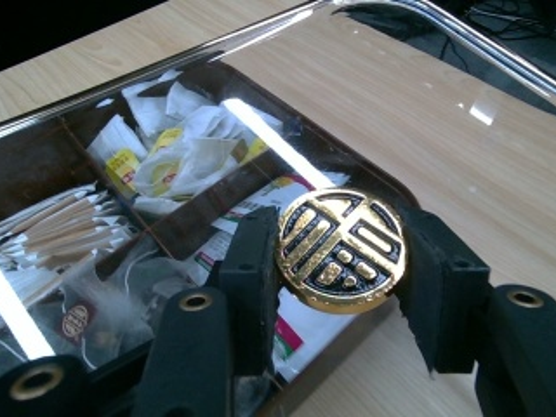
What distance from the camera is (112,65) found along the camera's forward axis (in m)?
0.437

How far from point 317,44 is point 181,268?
0.329m

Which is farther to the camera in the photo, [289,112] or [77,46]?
[77,46]

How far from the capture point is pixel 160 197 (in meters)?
0.256

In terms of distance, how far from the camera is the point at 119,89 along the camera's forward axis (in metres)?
0.305

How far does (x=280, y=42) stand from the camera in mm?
438

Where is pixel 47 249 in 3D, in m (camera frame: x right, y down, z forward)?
(-0.136, 0.024, 0.232)

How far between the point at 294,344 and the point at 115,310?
9.2 cm

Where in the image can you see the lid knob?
(339, 252)

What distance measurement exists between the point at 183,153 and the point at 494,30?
5.899 ft

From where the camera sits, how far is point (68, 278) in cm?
21.6

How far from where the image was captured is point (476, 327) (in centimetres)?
6.6

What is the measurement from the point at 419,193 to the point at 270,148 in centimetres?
12.4

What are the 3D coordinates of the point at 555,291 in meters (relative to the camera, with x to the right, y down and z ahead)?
(0.184, 0.055, 0.238)

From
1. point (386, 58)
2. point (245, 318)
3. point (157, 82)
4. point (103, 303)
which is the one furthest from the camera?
point (386, 58)

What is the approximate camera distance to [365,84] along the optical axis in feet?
1.250

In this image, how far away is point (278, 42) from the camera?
1.439ft
